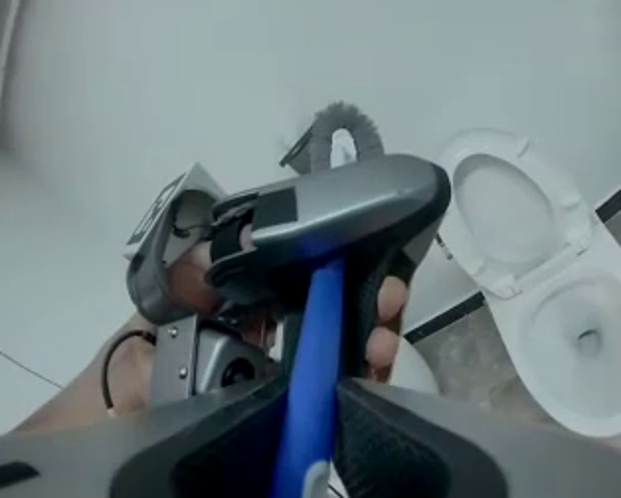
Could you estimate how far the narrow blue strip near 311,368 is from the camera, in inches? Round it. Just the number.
4

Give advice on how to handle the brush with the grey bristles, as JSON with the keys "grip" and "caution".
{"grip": "hold it firmly by the handle", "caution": "keep the bristles away from clean surfaces"}

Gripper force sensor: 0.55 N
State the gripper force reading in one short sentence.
The gripper force reading is 0.55 N.

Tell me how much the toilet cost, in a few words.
Can't tell from the photo.

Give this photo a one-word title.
Bathroom

